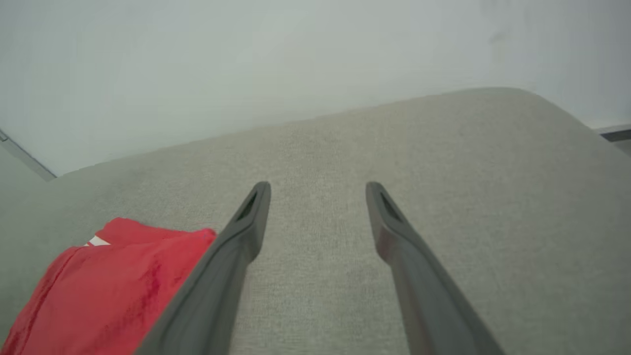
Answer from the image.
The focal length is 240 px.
Judging by eye, the point at column 493, row 76 is 54.9 cm from the camera.
Between the point at column 139, row 46 and the point at column 196, row 190, the greater distance from the camera belongs to the point at column 139, row 46.
The scene depth at the point at column 245, row 17 is 49.9 cm.
Between the point at column 151, row 41 and the point at column 223, row 152, the one lying at greater depth is the point at column 151, row 41.
The camera's distance to the point at column 187, row 154 comes out to 45.5 cm.
The distance from the point at column 196, row 190 to the point at column 151, row 41 is 42.4 cm.
